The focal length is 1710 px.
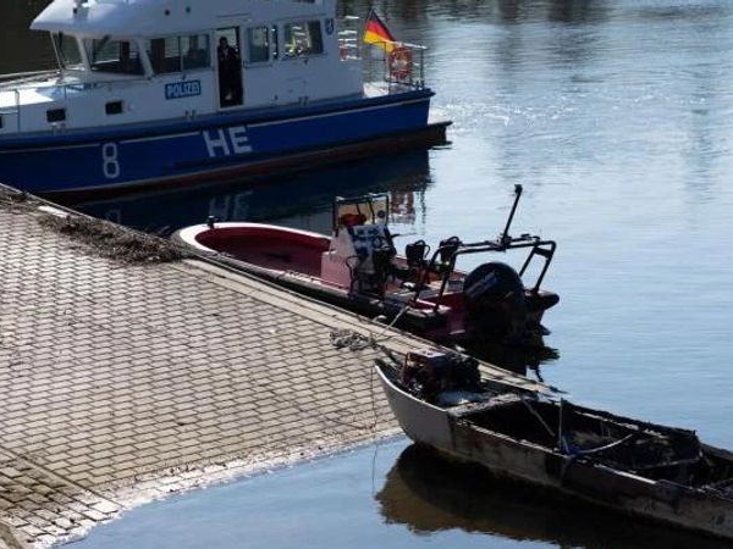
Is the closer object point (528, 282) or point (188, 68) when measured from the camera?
point (528, 282)

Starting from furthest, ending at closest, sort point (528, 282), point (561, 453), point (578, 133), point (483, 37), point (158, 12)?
point (483, 37) → point (578, 133) → point (158, 12) → point (528, 282) → point (561, 453)

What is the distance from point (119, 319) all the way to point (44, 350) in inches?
55.8

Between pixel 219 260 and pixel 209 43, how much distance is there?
955 centimetres

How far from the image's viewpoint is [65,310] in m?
20.7

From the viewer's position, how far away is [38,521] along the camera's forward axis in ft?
48.3

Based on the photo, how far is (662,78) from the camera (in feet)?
139

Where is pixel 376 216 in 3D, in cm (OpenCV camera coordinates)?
(14, -77, 2255)

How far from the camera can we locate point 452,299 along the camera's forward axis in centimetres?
2146

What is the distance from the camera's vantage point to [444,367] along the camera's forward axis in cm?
1699

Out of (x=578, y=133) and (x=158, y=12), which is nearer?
(x=158, y=12)

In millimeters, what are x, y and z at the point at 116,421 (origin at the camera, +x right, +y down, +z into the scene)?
(-2482, 1462, 17004)

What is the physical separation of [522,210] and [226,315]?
11.0 metres

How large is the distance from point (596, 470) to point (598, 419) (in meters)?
1.03

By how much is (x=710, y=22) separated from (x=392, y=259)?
32.1 metres

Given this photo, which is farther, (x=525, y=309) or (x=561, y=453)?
(x=525, y=309)

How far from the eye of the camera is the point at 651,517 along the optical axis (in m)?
15.0

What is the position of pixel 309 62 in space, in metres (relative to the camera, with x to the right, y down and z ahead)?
(-1.11, -4.13, 33.32)

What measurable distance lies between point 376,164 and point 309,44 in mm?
3634

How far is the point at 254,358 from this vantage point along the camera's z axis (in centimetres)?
1892

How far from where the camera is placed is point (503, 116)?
128 ft

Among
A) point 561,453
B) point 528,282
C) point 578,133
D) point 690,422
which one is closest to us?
point 561,453

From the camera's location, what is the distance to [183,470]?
15904 mm
